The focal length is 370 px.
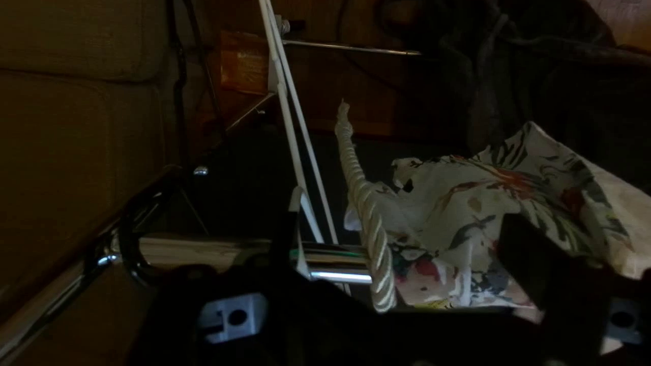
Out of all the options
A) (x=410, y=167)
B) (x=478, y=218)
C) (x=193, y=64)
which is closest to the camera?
(x=478, y=218)

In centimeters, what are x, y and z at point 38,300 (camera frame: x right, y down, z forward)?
(-12.1, 4.9, 15.6)

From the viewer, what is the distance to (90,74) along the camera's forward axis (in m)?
0.55

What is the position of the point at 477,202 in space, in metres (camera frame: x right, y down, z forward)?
(0.105, 0.013, 0.262)

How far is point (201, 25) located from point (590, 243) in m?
0.88

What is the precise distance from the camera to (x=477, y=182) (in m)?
0.30

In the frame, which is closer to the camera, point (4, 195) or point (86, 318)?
point (4, 195)

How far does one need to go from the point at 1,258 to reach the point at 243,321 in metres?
0.73

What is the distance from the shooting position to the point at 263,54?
0.93 meters

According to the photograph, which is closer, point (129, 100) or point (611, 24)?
point (129, 100)

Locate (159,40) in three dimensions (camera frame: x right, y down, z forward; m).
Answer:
(-0.260, -0.222, 0.576)

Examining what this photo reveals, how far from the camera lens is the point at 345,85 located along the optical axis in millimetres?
993

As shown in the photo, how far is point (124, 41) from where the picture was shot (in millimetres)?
531

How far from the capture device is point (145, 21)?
1.746ft

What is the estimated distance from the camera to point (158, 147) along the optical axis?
2.232ft

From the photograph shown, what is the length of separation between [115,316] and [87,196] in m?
0.23

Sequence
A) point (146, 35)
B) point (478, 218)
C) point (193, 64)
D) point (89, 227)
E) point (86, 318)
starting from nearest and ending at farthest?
1. point (89, 227)
2. point (478, 218)
3. point (146, 35)
4. point (86, 318)
5. point (193, 64)

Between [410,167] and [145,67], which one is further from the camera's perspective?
[145,67]

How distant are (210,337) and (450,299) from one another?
0.463ft

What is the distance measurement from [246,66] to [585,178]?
32.69 inches

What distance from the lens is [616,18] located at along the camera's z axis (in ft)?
3.05

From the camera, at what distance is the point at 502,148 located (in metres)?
0.49

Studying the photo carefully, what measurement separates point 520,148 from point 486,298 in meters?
0.30
